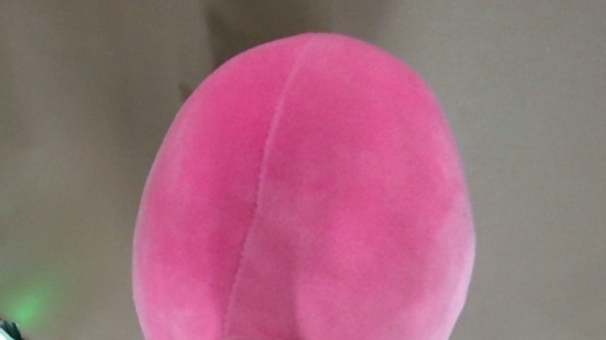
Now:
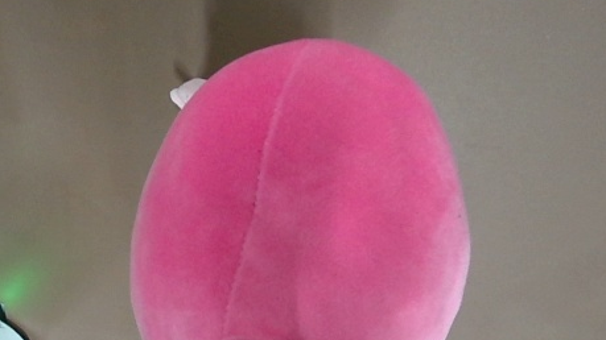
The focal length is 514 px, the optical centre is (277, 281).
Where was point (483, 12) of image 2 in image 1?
[483, 27]
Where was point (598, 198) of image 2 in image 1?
[605, 205]
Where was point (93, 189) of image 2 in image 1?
[103, 210]
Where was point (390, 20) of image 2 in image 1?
[390, 38]
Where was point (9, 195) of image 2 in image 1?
[22, 218]
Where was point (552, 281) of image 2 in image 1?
[562, 289]
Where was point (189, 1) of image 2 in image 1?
[193, 27]
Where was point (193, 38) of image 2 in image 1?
[198, 62]
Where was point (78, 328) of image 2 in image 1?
out of view
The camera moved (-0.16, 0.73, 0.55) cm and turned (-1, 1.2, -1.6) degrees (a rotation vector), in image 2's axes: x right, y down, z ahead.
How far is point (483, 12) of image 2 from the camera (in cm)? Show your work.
Same point in image 1: (483, 27)
Lens distortion: small
Corrected for the turn = (483, 27) rotated by (1, -1.2, 1.6) degrees = (479, 24)
Disparity in y = 24 - 12 = 12 px
Pixels from centre = 24 - 281 = -257 px
Depth = (focal length * move down - pixels from centre * move ahead) / disparity = (514 * 0.73 - (-257) * 0.55) / 12 = (375.22 - (-141.35)) / 12 = 516.57 / 12 = 43.0 cm
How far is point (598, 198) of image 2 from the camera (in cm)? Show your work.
Same point in image 1: (605, 205)
Lens distortion: small
Corrected for the turn = (605, 205) rotated by (1, -1.2, 1.6) degrees = (593, 206)
Disparity in y = 206 - 198 = 8 px, too small to triangulate
Depth by eye ~ 50.2 cm
